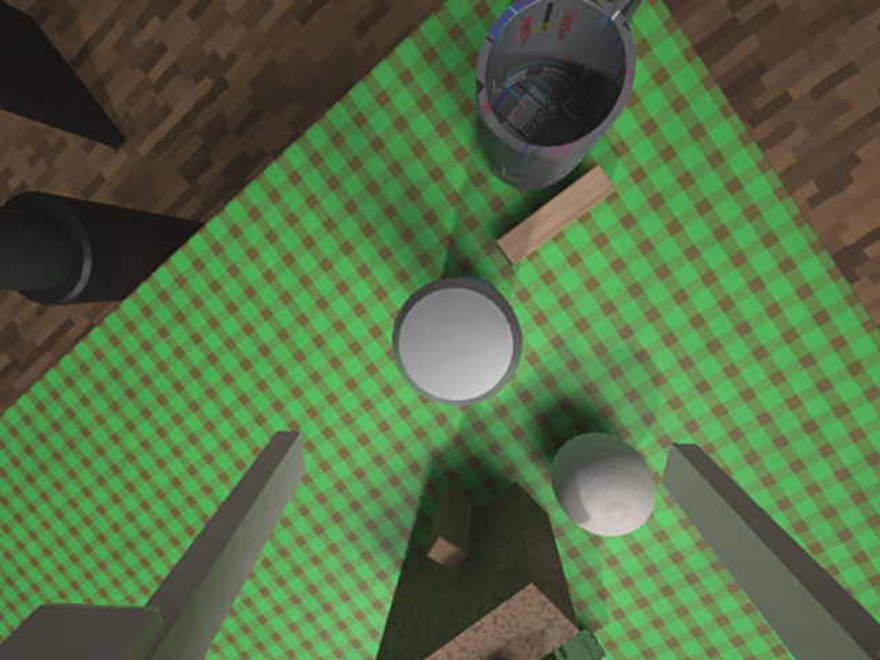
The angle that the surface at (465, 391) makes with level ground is 1°.
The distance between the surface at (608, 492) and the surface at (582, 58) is 25.2 cm.
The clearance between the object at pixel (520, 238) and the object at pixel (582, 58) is 0.7 cm.
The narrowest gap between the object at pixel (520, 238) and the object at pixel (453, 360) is 1.9 cm.
